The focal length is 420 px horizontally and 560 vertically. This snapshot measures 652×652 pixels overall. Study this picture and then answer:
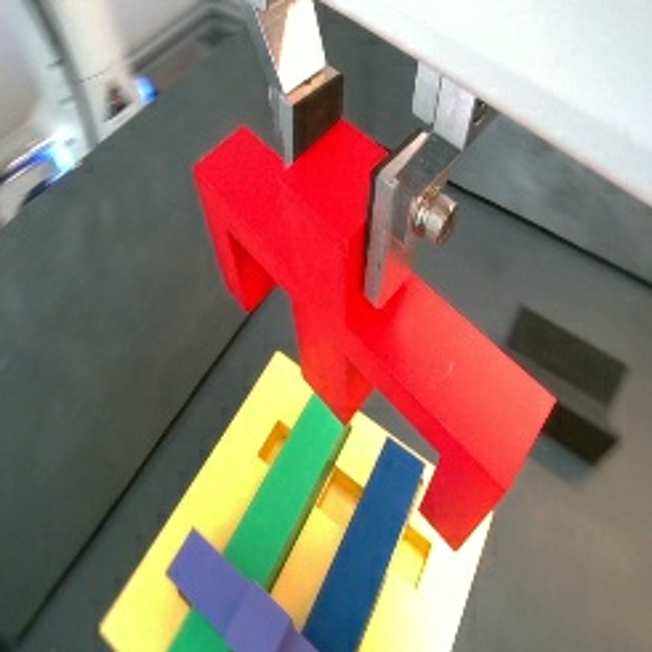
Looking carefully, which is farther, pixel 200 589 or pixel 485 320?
pixel 485 320

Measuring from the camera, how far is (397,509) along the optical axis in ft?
1.080

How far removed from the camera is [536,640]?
0.359m

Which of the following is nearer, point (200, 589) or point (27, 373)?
point (200, 589)

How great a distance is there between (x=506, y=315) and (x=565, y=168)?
18.6cm

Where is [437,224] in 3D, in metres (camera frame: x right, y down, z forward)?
(0.032, -0.022, 0.119)

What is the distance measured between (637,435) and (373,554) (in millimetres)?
328

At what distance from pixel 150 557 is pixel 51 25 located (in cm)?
41.4

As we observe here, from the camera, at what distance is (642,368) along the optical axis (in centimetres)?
48.4

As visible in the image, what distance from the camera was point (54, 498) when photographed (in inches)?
14.62

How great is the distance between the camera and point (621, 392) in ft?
1.544

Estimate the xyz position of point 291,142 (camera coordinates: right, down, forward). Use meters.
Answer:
(-0.012, -0.047, 0.142)

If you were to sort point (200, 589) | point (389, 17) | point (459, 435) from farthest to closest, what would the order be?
point (200, 589)
point (459, 435)
point (389, 17)

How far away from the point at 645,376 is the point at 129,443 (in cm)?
57.0

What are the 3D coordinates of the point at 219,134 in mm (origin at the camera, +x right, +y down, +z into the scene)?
(-126, -170, 489)

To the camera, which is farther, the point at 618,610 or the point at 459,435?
the point at 618,610

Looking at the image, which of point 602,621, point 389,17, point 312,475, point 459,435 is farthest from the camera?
point 602,621

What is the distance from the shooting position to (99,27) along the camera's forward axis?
0.470 m

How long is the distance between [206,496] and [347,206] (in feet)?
0.943

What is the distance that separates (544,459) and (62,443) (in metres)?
0.474

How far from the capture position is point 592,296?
0.534 meters

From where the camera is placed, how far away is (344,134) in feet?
0.494

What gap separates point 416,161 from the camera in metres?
0.121
